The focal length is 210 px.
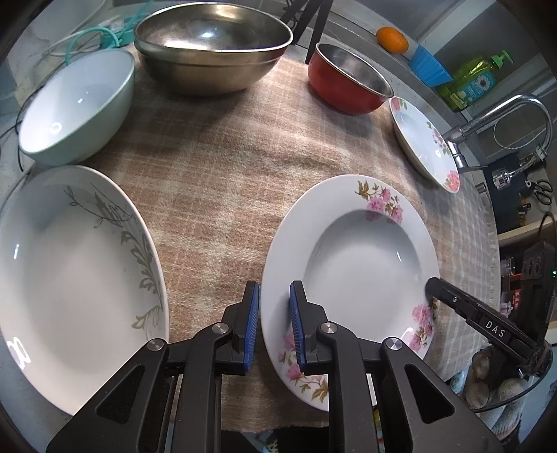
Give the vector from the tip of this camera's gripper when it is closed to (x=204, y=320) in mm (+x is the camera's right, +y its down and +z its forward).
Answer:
(-47, 26, 0)

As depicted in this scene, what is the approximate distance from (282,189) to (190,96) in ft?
0.422

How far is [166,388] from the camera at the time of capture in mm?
54

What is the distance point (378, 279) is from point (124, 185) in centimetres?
22.8

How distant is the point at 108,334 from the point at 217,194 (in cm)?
13.3

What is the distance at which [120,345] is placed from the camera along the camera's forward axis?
0.101 meters

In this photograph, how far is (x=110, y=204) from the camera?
4.23 inches

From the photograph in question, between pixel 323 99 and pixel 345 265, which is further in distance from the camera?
pixel 323 99

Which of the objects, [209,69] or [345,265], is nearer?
[209,69]

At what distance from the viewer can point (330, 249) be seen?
0.160 metres

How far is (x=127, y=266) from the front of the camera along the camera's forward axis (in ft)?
0.377

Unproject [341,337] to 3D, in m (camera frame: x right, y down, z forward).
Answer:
(0.025, 0.041, 0.072)

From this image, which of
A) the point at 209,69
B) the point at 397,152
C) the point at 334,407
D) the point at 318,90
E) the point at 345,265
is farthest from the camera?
the point at 397,152

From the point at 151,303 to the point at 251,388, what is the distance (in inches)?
3.73

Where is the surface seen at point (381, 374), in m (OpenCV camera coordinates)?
(0.041, 0.055, 0.061)

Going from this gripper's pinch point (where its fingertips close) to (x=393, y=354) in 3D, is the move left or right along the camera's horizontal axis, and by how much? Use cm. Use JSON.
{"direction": "right", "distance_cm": 4.3}

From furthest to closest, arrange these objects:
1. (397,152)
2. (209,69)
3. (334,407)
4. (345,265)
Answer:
(397,152) > (345,265) > (209,69) > (334,407)

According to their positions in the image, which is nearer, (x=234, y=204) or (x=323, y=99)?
(x=234, y=204)

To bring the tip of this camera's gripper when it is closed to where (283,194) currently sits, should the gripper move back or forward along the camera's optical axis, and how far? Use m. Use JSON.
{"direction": "forward", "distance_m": 0.042}

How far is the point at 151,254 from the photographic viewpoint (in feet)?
0.339

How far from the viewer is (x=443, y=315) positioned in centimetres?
21.5

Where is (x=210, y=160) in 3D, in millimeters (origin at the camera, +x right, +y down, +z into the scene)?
(-52, -56, 159)

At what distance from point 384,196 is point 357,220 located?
0.041m

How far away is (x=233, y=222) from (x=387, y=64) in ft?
1.550

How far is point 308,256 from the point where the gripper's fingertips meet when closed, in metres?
0.030

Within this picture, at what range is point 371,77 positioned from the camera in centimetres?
21.7

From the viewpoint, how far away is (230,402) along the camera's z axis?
12.0cm
